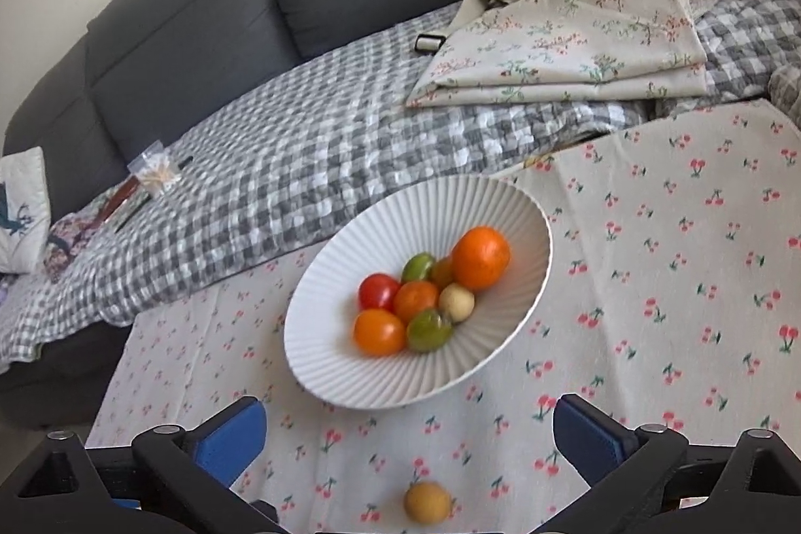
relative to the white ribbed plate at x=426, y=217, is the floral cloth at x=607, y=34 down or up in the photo up
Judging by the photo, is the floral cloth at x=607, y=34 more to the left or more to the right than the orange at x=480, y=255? right
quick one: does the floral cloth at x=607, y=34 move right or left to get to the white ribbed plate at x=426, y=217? left
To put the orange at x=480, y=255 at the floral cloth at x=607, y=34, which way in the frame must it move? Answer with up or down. up
